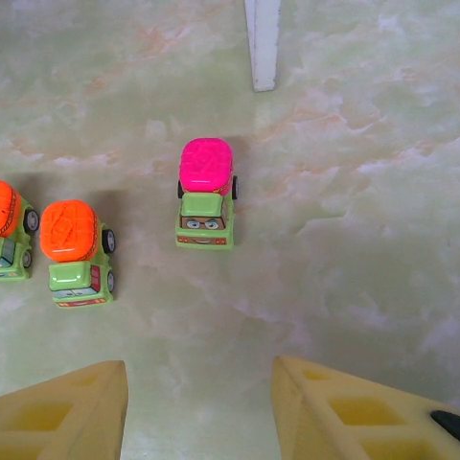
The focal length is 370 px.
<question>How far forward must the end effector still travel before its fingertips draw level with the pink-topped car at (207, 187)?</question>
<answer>99 mm forward.</answer>
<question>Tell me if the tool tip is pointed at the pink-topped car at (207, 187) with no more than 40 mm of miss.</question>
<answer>yes</answer>
